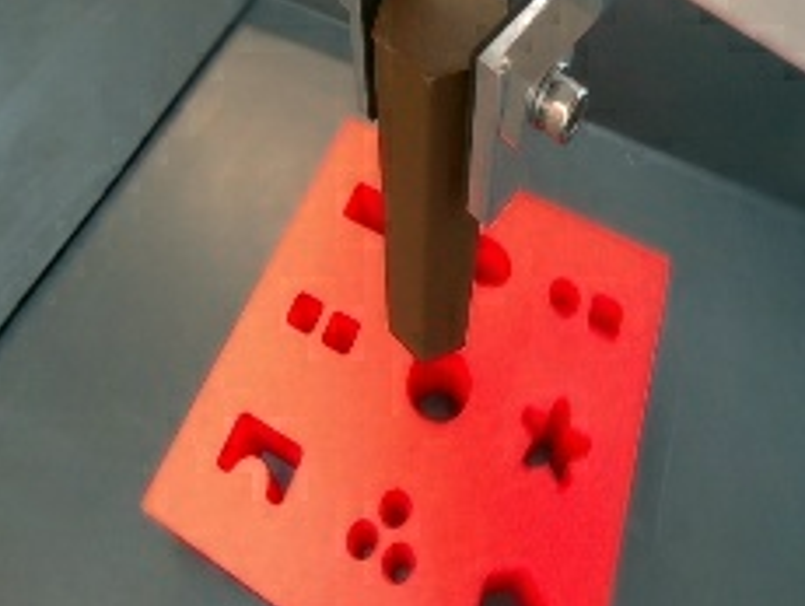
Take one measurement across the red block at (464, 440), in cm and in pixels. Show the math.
Actual size ≈ 22.6 cm
Edge pixels: (235, 326), (620, 519)
Size in the image = √((620 - 235)² + (519 - 326)²) = 431 px
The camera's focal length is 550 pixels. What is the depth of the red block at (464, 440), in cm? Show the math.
Distance = focal length × actual size / size in the image = 550 × 22.6 / 431 = 28.8 cm
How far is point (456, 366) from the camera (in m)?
0.319
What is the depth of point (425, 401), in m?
0.348
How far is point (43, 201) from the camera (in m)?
0.404
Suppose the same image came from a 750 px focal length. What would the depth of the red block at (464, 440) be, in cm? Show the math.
Distance = focal length × actual size / size in the image = 750 × 22.6 / 431 = 39.3 cm
